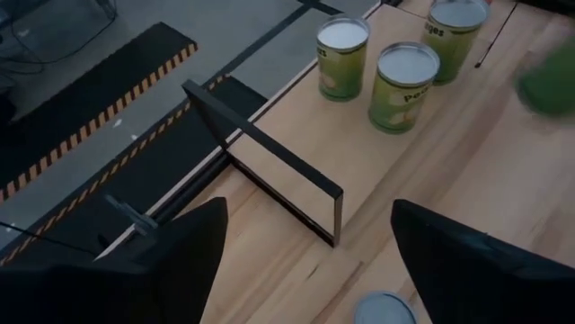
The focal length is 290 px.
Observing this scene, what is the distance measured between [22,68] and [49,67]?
0.581 ft

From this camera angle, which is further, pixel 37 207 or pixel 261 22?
pixel 261 22

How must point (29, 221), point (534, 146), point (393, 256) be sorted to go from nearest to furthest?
1. point (393, 256)
2. point (534, 146)
3. point (29, 221)

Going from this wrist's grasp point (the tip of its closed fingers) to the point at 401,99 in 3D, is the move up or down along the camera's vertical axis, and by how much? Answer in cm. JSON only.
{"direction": "up", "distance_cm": 9.5}

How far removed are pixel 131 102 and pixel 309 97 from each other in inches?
66.45

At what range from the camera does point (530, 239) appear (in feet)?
1.16

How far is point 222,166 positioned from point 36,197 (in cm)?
164.9

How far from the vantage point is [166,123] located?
1.64m

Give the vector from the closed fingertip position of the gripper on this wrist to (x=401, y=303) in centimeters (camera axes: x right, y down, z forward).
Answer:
(10.3, 12.2, 18.4)

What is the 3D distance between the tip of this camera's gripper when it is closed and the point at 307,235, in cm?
29.2

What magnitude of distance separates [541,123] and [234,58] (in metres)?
1.74

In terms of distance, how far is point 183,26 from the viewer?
82.94 inches

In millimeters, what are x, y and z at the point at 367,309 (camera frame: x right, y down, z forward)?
(79, 146, 293)

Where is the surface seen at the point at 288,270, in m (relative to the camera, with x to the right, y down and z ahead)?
(-0.001, 0.135, 0.373)

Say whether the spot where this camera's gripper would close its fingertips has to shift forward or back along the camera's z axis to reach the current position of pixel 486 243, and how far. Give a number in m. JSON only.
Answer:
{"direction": "back", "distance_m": 0.039}

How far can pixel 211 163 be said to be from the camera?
443mm

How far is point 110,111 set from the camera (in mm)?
1754

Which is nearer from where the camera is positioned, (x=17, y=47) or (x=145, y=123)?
(x=145, y=123)

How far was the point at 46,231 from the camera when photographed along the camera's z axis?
1.42m

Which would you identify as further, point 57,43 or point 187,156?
point 57,43

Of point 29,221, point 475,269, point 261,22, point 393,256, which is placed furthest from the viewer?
point 261,22

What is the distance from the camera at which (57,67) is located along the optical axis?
2.03 metres

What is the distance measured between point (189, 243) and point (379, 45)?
1.622ft

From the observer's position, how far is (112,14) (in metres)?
2.26

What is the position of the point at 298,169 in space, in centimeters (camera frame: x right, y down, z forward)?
(0.7, 0.4, 23.7)

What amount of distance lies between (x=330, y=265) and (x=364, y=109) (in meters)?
0.22

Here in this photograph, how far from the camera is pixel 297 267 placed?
373 millimetres
